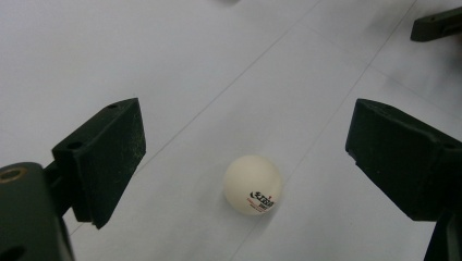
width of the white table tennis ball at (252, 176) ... 36 mm
